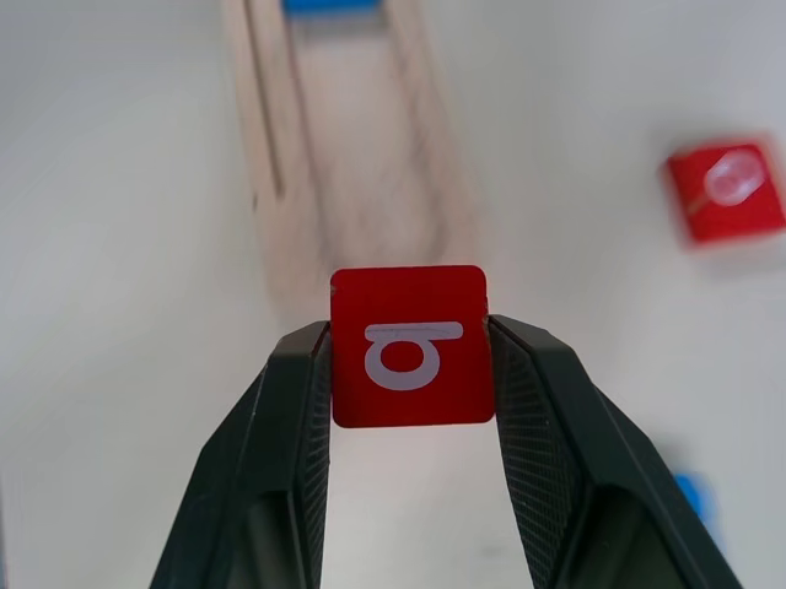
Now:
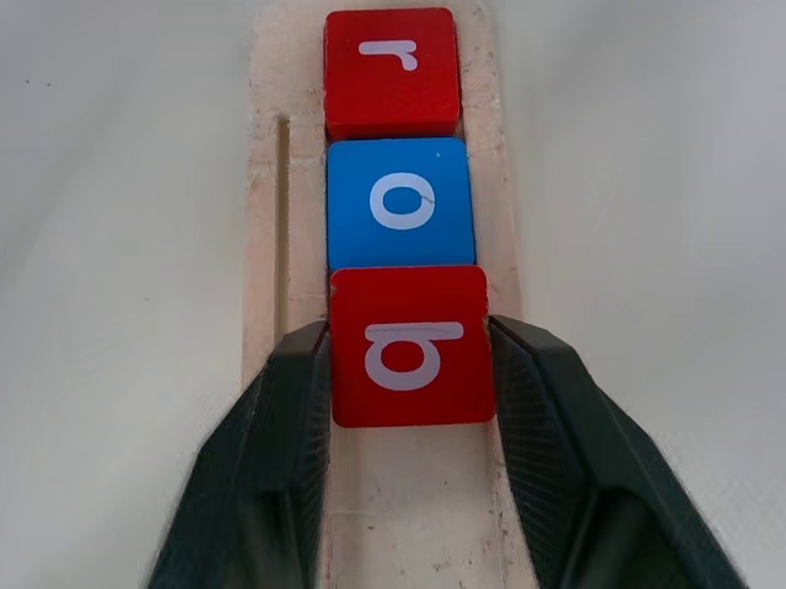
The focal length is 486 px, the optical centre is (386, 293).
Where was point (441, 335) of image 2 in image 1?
moved
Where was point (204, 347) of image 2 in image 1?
[191, 91]
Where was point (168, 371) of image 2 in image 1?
[167, 111]
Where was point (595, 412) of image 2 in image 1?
on the gripper
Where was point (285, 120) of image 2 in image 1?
out of view
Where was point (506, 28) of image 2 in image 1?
out of view
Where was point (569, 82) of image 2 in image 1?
out of view
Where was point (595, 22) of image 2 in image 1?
out of view
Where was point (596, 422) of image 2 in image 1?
on the gripper
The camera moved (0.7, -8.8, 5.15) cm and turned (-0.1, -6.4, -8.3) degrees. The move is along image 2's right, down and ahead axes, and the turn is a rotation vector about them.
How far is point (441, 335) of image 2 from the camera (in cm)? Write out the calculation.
Match in image 1: it moved, so can't triangulate
Depth by eye ≈ 9.7 cm
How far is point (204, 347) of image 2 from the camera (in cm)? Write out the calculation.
Match in image 1: (191, 91)
Lens distortion: small
Without the rotation = (191, 91) rotated by (0.1, 6.4, 8.3) degrees = (281, 76)
Parallax in y = 76 - 347 = -271 px
Pixels from centre = 76 - 293 = -217 px
Depth = (focal length · move down - pixels from centre · move ahead) / parallax = (486 · (-8.8) - (-217) · 5.15) / (-271) = (-4276.8 - (-1117.55)) / (-271) = -3159.25 / (-271) = 11.7 cm
